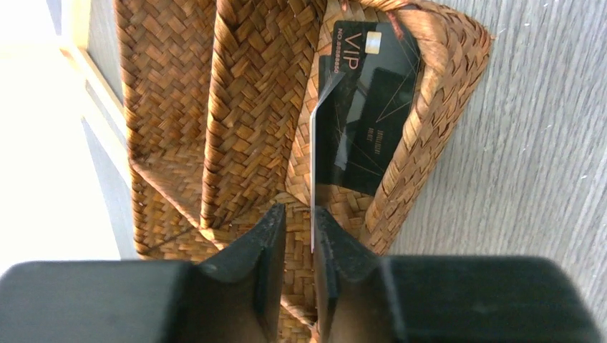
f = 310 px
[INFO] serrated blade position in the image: No serrated blade visible.
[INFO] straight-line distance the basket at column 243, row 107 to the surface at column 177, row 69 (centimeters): 9
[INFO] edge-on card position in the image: column 313, row 171
